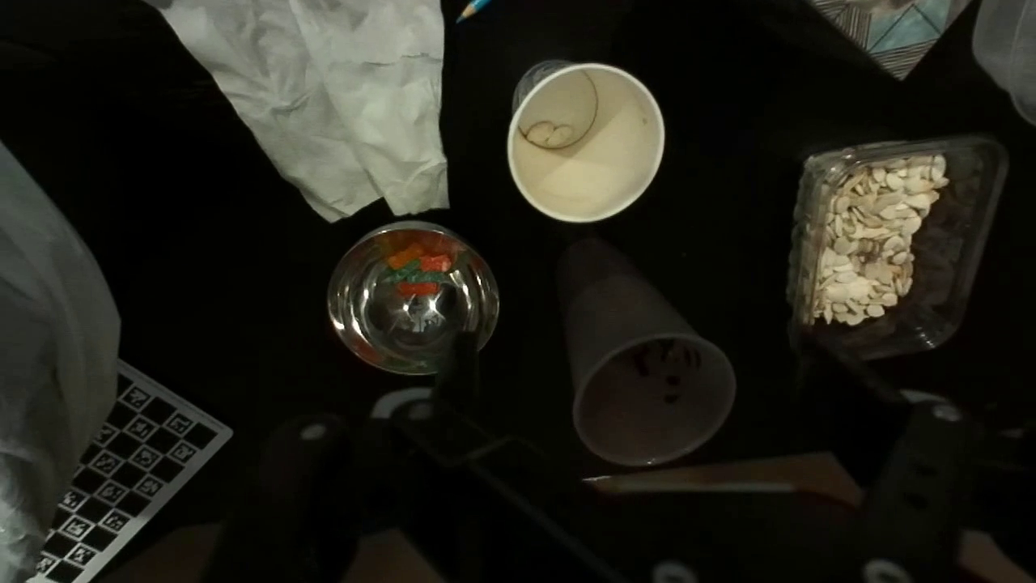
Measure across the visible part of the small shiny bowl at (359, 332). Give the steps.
Real size ~ 11.8 cm
Edges: (339, 337), (482, 259)
Apparent size = sqrt((482 - 339)**2 + (337 - 259)**2) = 163 px
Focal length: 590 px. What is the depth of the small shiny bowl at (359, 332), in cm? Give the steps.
Distance = focal length * real size / apparent size = 590 * 11.8 / 163 = 42.7 cm
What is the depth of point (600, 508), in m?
0.082
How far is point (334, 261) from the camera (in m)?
0.468
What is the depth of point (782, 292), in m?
0.534
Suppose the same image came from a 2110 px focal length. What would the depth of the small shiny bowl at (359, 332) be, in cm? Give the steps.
Distance = focal length * real size / apparent size = 2110 * 11.8 / 163 = 152.7 cm
